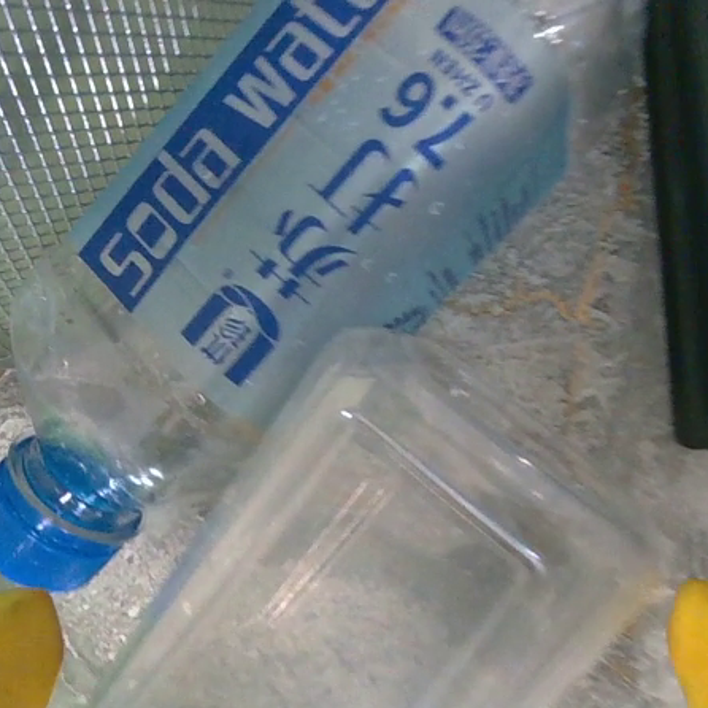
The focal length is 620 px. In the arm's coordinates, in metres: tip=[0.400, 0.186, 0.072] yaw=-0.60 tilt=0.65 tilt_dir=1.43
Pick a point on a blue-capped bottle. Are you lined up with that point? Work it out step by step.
Blue-capped bottle: at (359, 146)
Where the gripper would land, going straight down: (437, 564)
Error right in the image ≈ 0.002 m
Error up in the image ≈ 0.071 m
Image right, in the arm's axes = (cos(yaw), sin(yaw)) = (cos(-0.60), sin(-0.60)) = (0.825, -0.565)
Image up, in the arm's axes = (-sin(yaw), cos(yaw)) = (0.565, 0.825)
Move = error right * image right + error up * image up = 0.002 * (0.825, -0.565) + 0.071 * (0.565, 0.825) = (0.042, 0.057) m
Goal = tip + move = (0.400, 0.186) + (0.042, 0.057) = (0.442, 0.243) m
Length of the move = sqrt(0.042^2 + 0.057^2) = 0.071 m
Lined up (within 0.02 m)? 0.071 >= 0.02, so no
